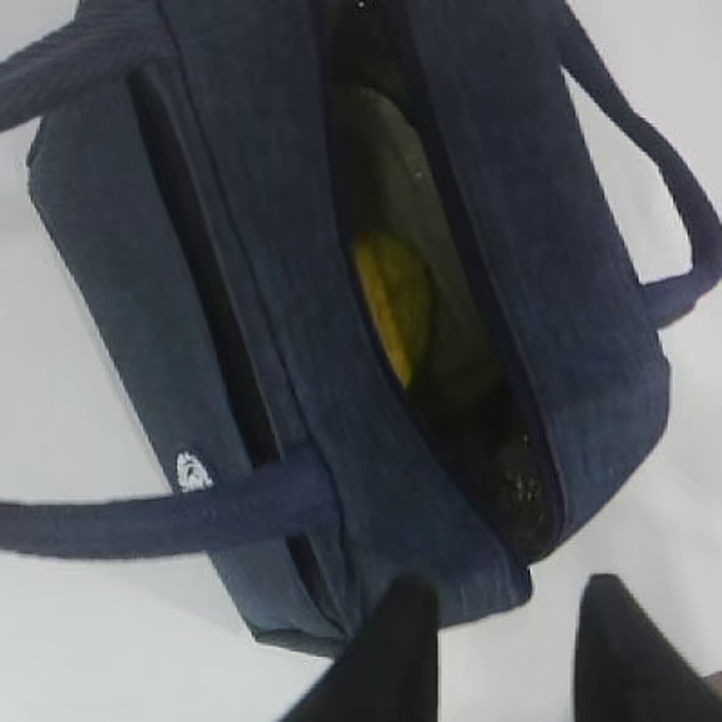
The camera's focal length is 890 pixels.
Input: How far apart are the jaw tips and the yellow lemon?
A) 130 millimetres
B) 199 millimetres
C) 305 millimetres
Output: B) 199 millimetres
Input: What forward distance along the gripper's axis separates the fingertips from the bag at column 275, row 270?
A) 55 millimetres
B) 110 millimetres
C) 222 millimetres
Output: B) 110 millimetres
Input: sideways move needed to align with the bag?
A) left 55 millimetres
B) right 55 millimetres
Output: A) left 55 millimetres
